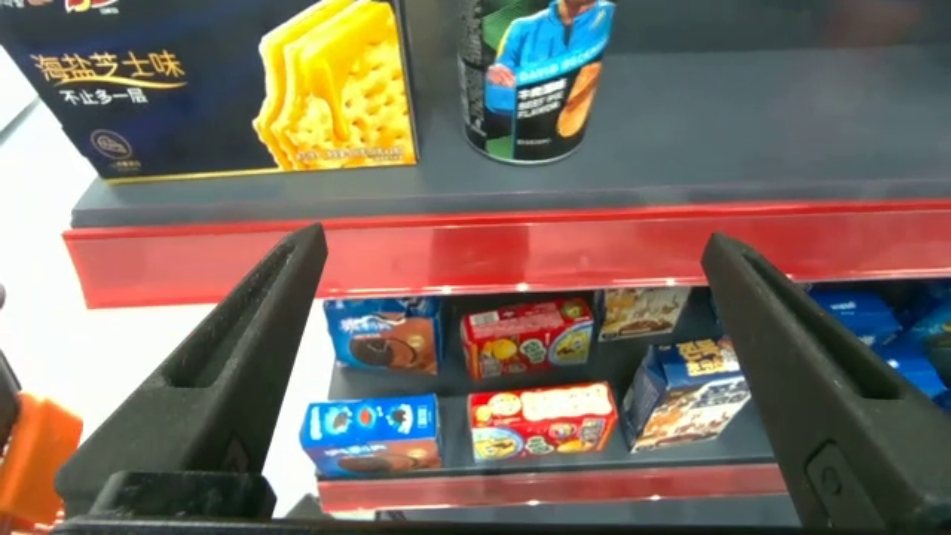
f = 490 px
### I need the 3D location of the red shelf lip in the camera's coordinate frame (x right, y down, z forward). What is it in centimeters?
(28.3, 22.3, 51.7)

